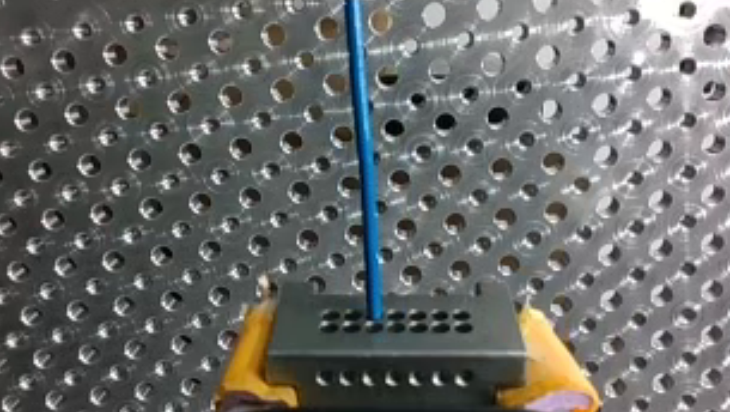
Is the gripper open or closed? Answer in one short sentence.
The gripper is closed on an object.

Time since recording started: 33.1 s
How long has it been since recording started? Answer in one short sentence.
It has been 33.1 s since recording started.

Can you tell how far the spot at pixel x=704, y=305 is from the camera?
29.1 centimetres

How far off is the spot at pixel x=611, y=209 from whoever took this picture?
28.4 centimetres

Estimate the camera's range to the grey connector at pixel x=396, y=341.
11.5 centimetres

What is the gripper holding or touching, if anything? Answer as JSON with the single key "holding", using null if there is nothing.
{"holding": "dark grey block with rows of small holes"}

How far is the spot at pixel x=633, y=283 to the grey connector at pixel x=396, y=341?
20.3 centimetres

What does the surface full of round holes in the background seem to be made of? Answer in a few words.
Shiny metal

